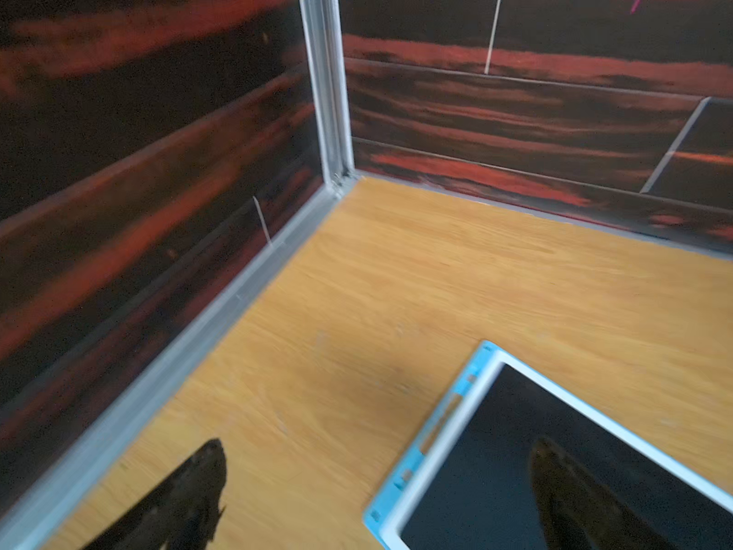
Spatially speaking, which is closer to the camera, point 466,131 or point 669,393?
point 669,393

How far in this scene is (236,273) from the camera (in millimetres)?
411

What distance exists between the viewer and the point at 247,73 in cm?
34.9

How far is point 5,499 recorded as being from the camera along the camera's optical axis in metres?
0.25

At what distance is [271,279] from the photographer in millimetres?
397

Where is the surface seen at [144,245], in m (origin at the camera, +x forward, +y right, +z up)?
(0.297, -0.211, 0.026)

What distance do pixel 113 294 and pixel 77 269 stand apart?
3.7 cm

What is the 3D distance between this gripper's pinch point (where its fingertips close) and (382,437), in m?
0.18

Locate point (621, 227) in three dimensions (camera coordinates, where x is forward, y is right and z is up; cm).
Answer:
(42.3, 35.5, 6.2)

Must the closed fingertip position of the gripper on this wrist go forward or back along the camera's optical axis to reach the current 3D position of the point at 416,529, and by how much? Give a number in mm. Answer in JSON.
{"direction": "forward", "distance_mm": 126}

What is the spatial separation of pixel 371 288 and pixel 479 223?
192 millimetres

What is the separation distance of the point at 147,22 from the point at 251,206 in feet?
0.63

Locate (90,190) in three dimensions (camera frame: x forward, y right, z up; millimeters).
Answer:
(245, -216, 62)

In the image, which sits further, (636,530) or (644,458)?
(644,458)

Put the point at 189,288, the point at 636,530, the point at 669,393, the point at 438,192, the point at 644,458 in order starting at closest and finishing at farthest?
the point at 636,530 < the point at 644,458 < the point at 669,393 < the point at 189,288 < the point at 438,192

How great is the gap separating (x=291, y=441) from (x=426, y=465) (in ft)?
0.38

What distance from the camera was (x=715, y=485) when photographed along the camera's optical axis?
22.6cm

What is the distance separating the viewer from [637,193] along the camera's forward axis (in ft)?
1.28

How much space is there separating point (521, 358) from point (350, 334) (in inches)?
6.80

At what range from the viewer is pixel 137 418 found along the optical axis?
0.965 feet

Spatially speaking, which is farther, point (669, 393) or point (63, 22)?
point (669, 393)

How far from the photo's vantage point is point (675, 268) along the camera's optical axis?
370 mm

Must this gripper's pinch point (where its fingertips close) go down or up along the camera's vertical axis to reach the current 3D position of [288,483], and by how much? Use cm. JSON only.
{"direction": "down", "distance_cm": 10.4}

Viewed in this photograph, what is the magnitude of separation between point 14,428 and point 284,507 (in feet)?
0.71

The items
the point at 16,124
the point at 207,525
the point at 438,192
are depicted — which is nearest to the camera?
the point at 207,525

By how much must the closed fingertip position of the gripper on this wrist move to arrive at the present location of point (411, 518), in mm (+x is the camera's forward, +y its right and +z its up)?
(130, 31, -116)

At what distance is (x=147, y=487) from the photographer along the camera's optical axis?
0.25 m
